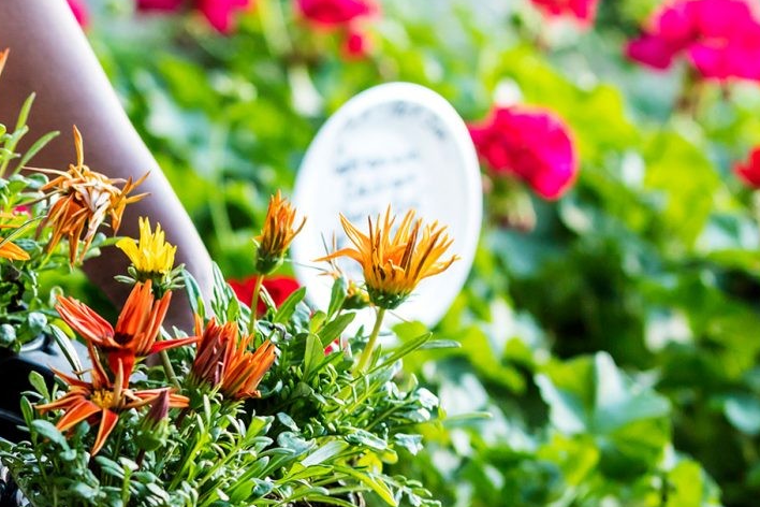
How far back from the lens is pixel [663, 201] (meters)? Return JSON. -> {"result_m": 2.40}
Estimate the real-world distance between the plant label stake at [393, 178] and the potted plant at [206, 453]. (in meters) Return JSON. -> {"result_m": 0.53}
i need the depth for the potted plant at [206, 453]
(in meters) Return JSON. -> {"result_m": 1.30}
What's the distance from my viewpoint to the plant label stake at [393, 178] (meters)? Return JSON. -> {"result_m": 1.79}
